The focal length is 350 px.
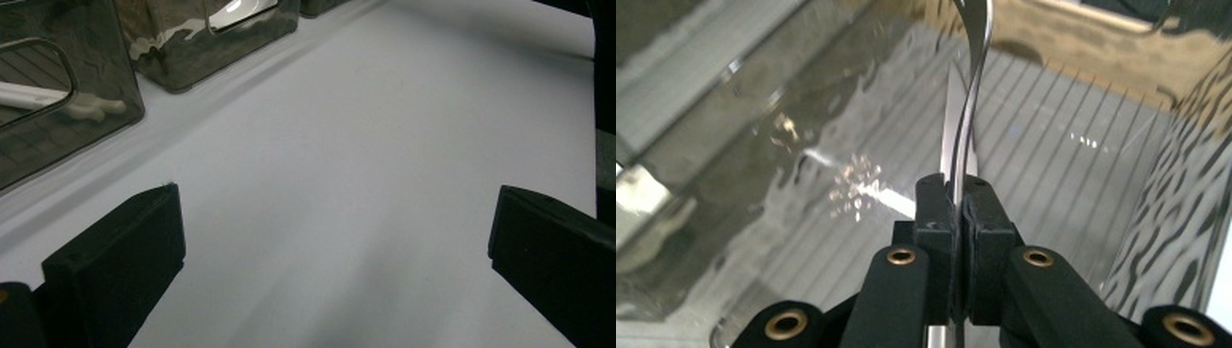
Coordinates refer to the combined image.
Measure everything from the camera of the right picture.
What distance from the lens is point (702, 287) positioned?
0.174 meters

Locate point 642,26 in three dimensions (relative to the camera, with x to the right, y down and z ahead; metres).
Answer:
(-0.196, -0.103, 0.235)

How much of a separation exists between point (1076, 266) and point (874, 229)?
104 mm

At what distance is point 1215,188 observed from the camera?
0.119 meters

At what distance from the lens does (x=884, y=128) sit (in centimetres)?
21.2

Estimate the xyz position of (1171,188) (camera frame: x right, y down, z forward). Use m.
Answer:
(0.110, 0.006, 0.155)

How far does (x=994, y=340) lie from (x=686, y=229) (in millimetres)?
148

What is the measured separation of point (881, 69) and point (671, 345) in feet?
0.631

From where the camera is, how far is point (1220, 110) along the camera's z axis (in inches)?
6.00

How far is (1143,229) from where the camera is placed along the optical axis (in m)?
0.161

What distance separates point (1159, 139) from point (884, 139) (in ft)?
0.528

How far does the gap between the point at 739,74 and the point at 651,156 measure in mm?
46

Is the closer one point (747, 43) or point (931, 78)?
point (931, 78)

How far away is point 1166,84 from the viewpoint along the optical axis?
0.209 m

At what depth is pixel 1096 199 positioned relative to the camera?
18.7cm

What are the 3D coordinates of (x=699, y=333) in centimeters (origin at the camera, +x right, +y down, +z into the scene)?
(-10.9, 7.7, 16.3)

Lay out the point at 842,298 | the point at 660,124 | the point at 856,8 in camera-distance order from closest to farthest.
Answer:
the point at 842,298
the point at 856,8
the point at 660,124

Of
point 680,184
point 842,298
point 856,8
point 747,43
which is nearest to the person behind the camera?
point 680,184

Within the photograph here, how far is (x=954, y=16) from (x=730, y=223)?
193mm

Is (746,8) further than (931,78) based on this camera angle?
Yes

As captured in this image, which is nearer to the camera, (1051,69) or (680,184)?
(680,184)

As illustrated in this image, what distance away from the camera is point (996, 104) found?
0.218m

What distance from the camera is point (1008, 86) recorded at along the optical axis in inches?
8.81
